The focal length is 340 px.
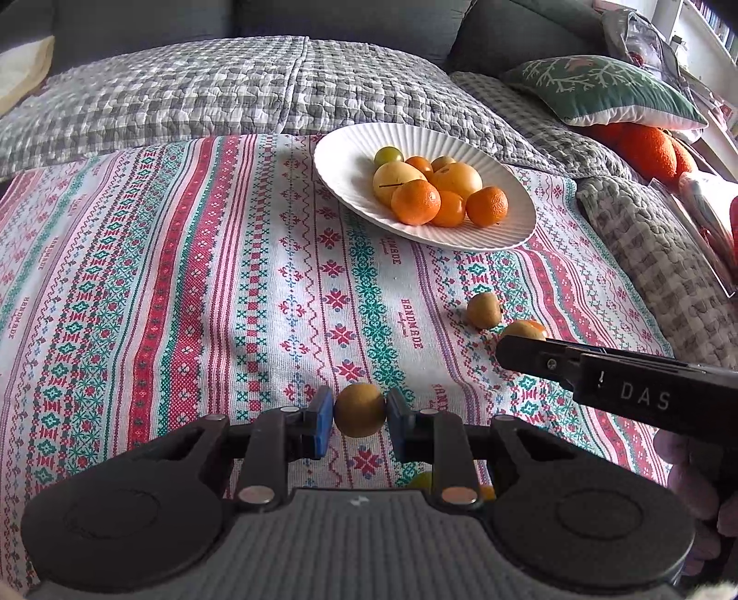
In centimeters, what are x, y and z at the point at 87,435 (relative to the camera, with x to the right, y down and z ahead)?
(-15.4, 6.7, 14.0)

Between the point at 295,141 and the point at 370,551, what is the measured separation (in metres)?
0.38

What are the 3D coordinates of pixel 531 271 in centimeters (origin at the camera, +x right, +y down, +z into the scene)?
(15.2, -3.9, 27.5)

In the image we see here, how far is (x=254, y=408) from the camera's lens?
6.82 inches

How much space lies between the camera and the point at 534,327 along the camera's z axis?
0.21 m

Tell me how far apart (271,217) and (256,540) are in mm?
247

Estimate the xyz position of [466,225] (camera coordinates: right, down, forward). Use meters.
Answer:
(0.094, -0.079, 0.284)

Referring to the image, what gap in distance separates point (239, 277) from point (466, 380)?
0.16 metres

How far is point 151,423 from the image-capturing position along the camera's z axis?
15.5cm

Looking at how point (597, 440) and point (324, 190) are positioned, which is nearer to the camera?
point (597, 440)

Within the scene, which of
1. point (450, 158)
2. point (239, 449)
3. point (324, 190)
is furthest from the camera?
point (450, 158)

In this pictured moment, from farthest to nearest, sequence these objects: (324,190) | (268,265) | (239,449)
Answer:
(324,190) > (268,265) > (239,449)

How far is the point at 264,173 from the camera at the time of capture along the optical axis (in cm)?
29.7

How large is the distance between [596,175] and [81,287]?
2.021 feet

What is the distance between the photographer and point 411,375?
0.669 feet

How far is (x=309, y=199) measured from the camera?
0.923 feet

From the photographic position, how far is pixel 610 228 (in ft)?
1.18

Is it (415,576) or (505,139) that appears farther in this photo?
(505,139)

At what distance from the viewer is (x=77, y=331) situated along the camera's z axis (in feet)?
0.58

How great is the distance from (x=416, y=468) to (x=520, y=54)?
0.99 metres

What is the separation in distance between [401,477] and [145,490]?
0.461ft

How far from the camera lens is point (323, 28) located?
59.9cm

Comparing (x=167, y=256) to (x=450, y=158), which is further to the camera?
(x=450, y=158)
